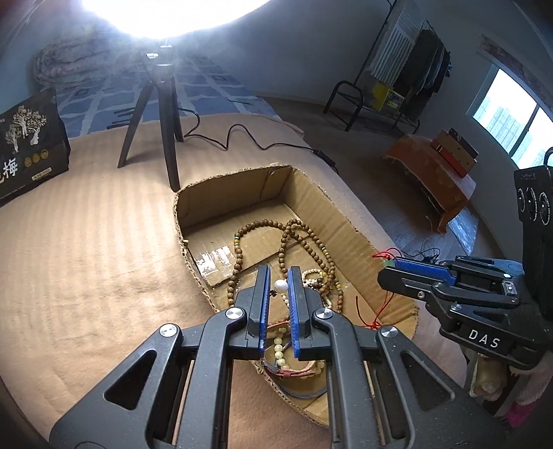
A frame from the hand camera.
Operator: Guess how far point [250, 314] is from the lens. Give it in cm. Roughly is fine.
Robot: 8cm
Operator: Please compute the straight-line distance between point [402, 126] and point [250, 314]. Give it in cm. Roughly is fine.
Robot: 330cm
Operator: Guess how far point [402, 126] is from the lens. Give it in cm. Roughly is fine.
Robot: 248cm
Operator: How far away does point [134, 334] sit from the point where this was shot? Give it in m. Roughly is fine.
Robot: 0.15m
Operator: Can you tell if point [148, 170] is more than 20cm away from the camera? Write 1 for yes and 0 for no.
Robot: 1
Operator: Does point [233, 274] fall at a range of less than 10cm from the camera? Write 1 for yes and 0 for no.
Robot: 0
